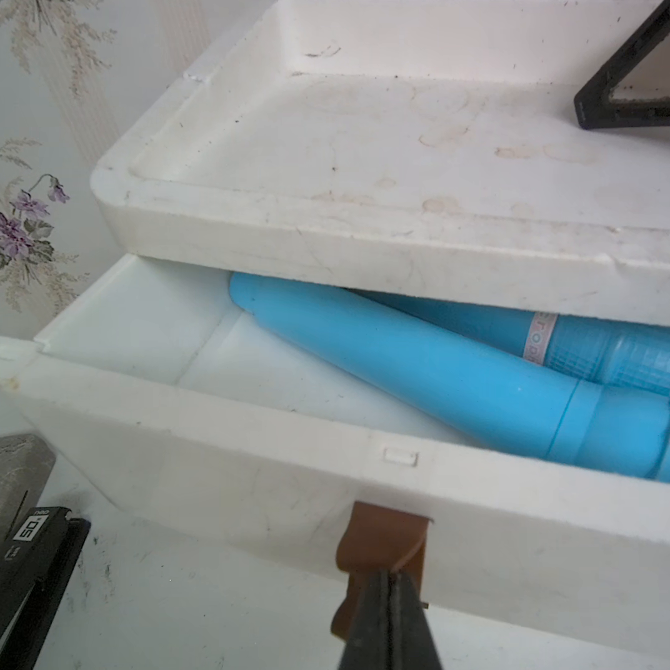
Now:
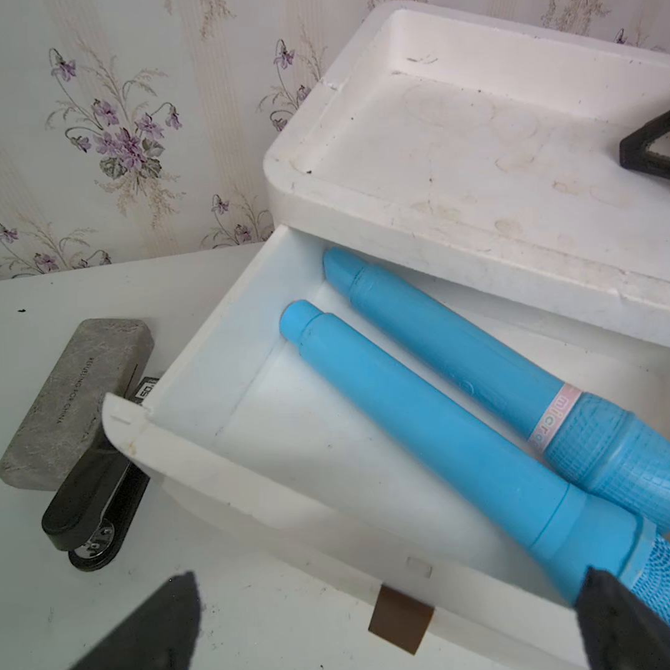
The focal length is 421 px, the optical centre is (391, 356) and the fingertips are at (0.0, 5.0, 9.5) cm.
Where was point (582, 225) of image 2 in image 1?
[541, 190]
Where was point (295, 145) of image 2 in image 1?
[139, 148]
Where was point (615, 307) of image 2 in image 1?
[611, 281]
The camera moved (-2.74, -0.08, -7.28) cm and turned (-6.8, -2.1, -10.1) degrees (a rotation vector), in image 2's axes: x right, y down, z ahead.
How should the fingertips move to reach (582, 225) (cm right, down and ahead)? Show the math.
Match in image 1: (541, 190)
Lens distortion: small
Without the rotation = (541, 190) rotated by (6.8, 2.1, 10.1) degrees = (600, 159)
Parallax in y = 159 - 225 = -66 px
Pixels from centre = 159 - 356 = -197 px
Depth = (focal length * move down - pixels from centre * move ahead) / parallax = (421 * (-0.08) - (-197) * (-7.28)) / (-66) = (-33.68 - 1434.16) / (-66) = -1467.84 / (-66) = 22.2 cm
Right of the camera: about 10.0 cm
Down from the camera: about -6.4 cm
Offset = (right, down, depth) - fingertips = (10.0, -6.4, 22.2) - (0.0, 5.0, 9.5) = (10.0, -11.4, 12.7) cm
If I closed now, would that point be between the fingertips? no
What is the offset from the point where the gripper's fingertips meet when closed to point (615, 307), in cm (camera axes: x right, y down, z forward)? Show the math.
Match in image 1: (611, 281)
Lens distortion: small
Without the rotation = (611, 281) rotated by (6.8, 2.1, 10.1) degrees = (651, 270)
Parallax in y = 270 - 307 = -37 px
Pixels from centre = 270 - 356 = -86 px
Depth = (focal length * move down - pixels from centre * move ahead) / parallax = (421 * (-0.08) - (-86) * (-7.28)) / (-37) = (-33.68 - 626.08) / (-37) = -659.76 / (-37) = 17.8 cm
Right of the camera: about 9.5 cm
Down from the camera: about -1.9 cm
Offset = (right, down, depth) - fingertips = (9.5, -1.9, 17.8) - (0.0, 5.0, 9.5) = (9.5, -6.9, 8.3) cm
If I closed now, would that point be between the fingertips? no
